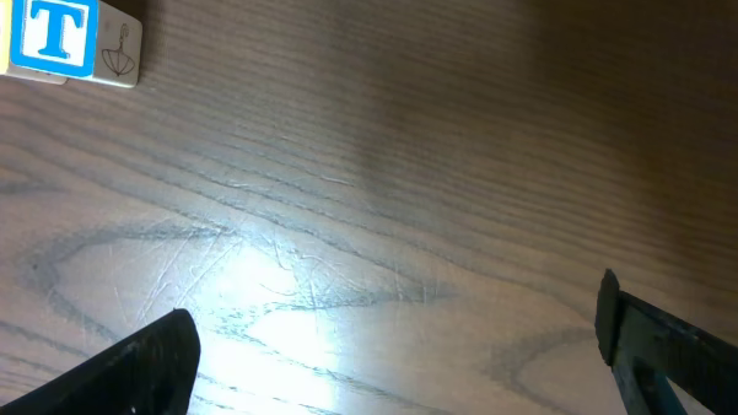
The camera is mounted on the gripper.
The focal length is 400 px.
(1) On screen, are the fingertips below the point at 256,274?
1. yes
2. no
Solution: 1
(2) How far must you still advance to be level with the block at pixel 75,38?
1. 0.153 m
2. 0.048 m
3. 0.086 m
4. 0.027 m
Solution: 3
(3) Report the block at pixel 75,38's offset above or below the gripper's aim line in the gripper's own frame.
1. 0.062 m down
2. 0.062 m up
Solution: 2
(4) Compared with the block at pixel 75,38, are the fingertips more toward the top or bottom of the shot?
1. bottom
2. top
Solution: 1
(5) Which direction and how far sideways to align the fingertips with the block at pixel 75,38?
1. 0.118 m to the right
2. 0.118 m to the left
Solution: 2
